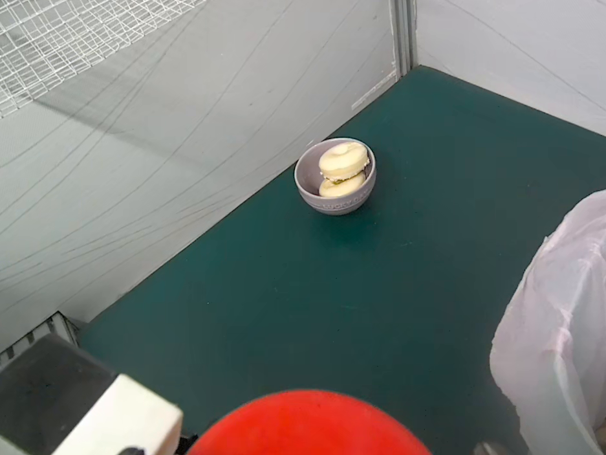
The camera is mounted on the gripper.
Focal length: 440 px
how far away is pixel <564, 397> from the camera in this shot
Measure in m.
Roughly 0.189 metres.
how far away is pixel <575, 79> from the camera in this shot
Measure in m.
Roughly 0.633 metres.
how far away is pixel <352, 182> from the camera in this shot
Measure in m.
Roughly 0.618 metres.
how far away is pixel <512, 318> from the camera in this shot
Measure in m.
Roughly 0.247 metres.
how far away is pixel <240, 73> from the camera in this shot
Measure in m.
Roughly 0.676 metres.
